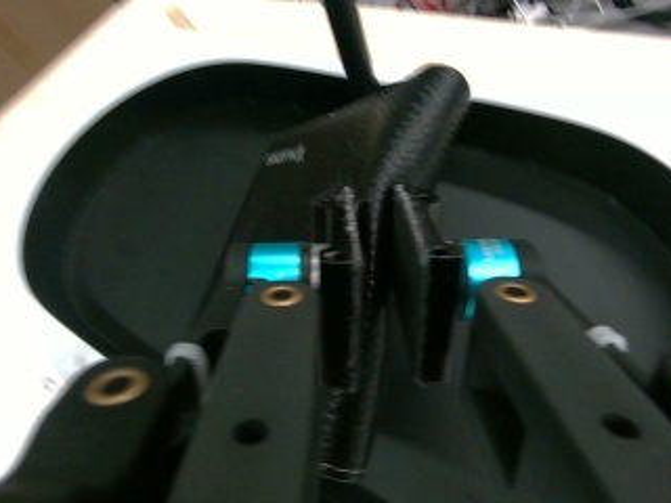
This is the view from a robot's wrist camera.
Prompt: Give me the range from the camera to the point at (359, 49). Roughly is fine. Tell me briefly.
Response: Roughly 175 mm from the viewpoint.

Prompt: Less than 560 mm from the camera: is that where the point at (70, 66) is?
Response: yes

Prompt: hey which is further back, the point at (221, 114) or the point at (332, 286)
Answer in a sentence.
Response: The point at (221, 114), it's more distant.

Prompt: i need the depth for the point at (628, 93)
Roughly is fine. Tell me briefly.
Response: 205 mm from the camera.

Prompt: How far away from the viewer does the point at (498, 407) sit? Roughly is fine. Answer in a sentence.
Response: I'd say 73 mm.

Prompt: What's the depth of the point at (470, 300) in this frame? Roughly is fine. Tell me briefly.
Response: Approximately 85 mm.

Prompt: What is the direct line distance between the point at (628, 93) and the point at (498, 407)? Roughly is fine. Answer in a sentence.
Response: That's roughly 195 mm.

